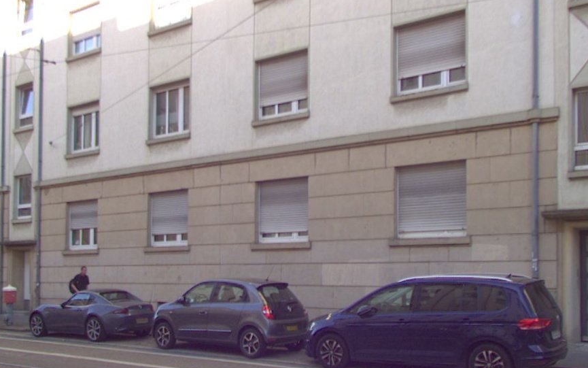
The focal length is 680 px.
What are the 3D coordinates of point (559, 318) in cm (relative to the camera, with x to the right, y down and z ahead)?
(402, 199, 1042)

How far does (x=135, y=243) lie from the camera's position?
2077cm

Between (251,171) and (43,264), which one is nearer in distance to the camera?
(251,171)

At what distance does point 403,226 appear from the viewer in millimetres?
15871

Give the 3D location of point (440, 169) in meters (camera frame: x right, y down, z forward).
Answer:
(3.27, -0.31, 15.54)

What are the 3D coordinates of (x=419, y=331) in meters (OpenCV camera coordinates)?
(2.01, 2.31, 10.88)

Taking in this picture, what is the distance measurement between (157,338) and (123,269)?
683 cm

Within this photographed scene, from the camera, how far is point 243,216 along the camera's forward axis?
18.4m

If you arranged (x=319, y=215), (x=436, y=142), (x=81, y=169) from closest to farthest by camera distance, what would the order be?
(x=436, y=142)
(x=319, y=215)
(x=81, y=169)

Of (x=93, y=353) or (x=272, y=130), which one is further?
(x=272, y=130)

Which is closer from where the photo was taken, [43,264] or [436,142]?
[436,142]

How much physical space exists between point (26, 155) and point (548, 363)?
20311 mm

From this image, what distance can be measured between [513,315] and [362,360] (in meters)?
2.65

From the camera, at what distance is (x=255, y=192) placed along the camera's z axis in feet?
60.0

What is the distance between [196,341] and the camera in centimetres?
1397

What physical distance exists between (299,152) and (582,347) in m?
7.89

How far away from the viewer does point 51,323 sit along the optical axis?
16.8 meters

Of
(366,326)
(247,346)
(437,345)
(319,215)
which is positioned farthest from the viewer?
(319,215)

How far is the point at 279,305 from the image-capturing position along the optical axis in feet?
44.1

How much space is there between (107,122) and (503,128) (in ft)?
42.3

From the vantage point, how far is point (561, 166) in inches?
549

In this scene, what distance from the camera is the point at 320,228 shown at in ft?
55.6

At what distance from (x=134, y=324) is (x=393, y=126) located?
7.66 metres
